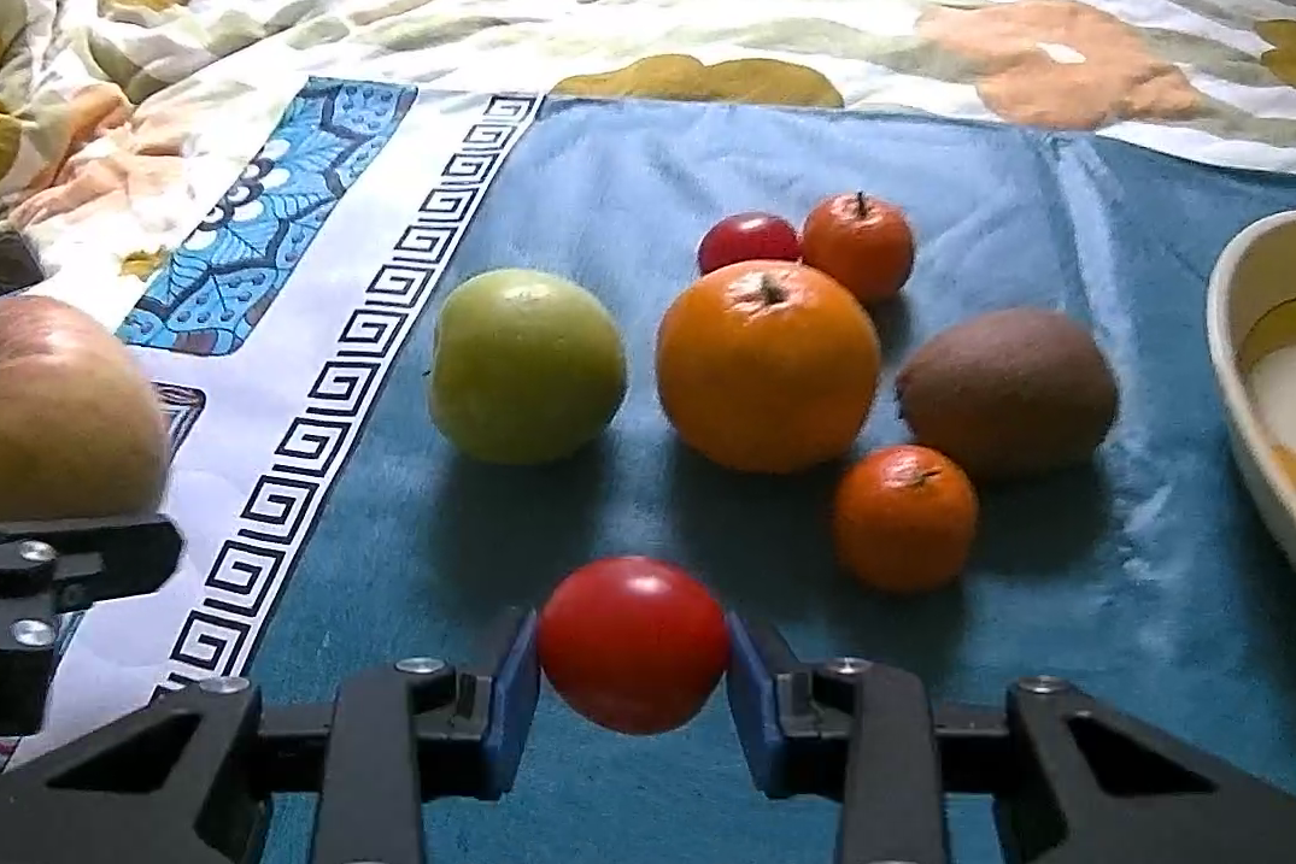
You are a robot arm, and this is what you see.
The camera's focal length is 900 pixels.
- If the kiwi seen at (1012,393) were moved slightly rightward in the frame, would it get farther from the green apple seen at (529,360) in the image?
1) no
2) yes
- 2
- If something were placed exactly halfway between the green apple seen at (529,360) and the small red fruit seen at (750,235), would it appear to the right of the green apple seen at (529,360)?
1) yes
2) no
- 1
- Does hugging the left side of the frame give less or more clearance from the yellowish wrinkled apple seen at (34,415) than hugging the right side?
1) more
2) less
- 2
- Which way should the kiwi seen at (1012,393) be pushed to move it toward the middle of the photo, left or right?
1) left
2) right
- 1
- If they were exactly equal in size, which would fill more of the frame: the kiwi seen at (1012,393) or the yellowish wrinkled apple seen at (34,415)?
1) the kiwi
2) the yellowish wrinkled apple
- 2
